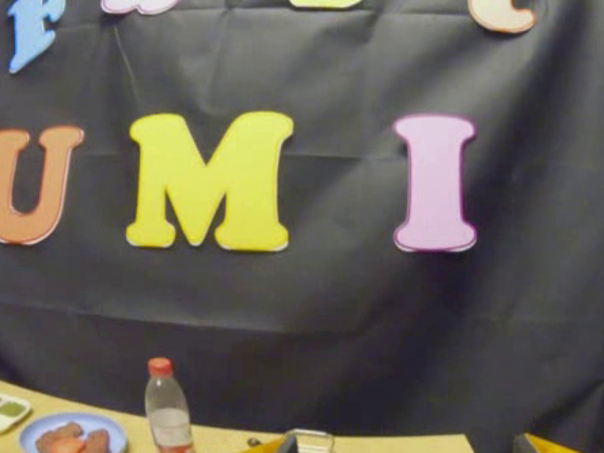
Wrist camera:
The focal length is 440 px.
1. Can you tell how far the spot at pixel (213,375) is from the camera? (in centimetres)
About 87.4 cm.
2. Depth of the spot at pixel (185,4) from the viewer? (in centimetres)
About 91.1 cm.
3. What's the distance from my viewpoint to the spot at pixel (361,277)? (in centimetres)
About 85.0 cm.
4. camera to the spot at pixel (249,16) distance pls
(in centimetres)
About 89.6 cm.
